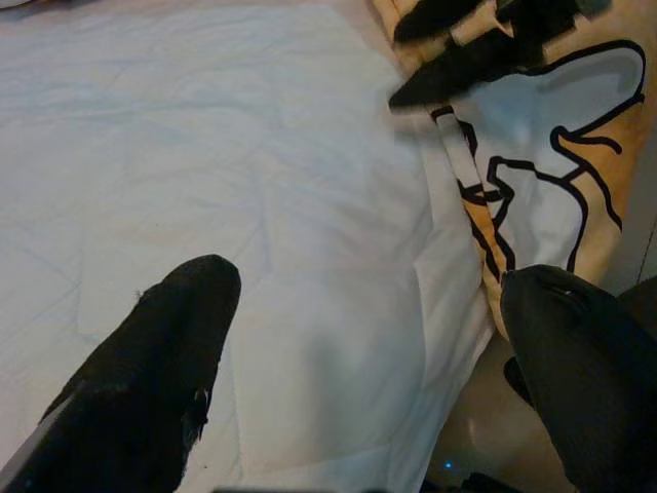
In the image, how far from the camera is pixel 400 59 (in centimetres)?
32.5

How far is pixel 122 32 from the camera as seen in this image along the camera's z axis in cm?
38.7

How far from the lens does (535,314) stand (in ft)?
0.28

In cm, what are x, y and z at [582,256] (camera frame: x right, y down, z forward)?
(19.4, 0.5, 32.7)

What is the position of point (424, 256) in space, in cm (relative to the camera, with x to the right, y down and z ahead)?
(6.1, 0.5, 28.1)

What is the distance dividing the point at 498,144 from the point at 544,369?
250 mm

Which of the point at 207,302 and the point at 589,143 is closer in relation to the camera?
the point at 207,302

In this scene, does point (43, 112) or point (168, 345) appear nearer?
point (168, 345)

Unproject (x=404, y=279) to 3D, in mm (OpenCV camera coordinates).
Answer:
(47, 20, 271)

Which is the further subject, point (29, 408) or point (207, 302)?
point (29, 408)

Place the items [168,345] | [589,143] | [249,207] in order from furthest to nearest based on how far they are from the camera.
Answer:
[589,143], [249,207], [168,345]

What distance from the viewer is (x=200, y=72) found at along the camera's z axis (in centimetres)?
34.5

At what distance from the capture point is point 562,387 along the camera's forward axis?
76 millimetres

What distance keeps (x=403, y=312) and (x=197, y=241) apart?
0.455 feet

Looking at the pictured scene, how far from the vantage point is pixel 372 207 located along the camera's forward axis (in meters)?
0.28

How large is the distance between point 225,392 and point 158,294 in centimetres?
16.8

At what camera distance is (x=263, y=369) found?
235 millimetres

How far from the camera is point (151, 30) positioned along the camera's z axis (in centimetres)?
38.2

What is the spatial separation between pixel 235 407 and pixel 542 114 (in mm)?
298

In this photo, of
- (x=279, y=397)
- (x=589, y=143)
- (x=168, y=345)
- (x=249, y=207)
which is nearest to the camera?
(x=168, y=345)

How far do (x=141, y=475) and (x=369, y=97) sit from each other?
29.6 cm

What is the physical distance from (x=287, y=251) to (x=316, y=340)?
58 millimetres

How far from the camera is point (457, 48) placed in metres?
0.23
